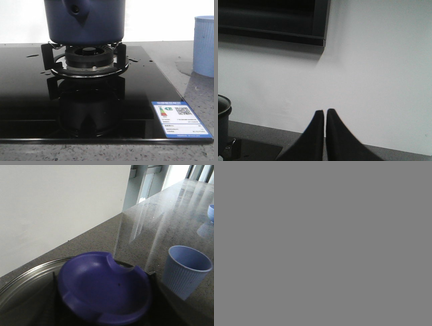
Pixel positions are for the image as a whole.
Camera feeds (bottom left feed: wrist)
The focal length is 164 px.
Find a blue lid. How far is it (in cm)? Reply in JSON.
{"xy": [103, 289], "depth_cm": 11.6}
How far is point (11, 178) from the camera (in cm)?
28.9
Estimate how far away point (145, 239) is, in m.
0.583
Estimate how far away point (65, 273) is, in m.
0.110
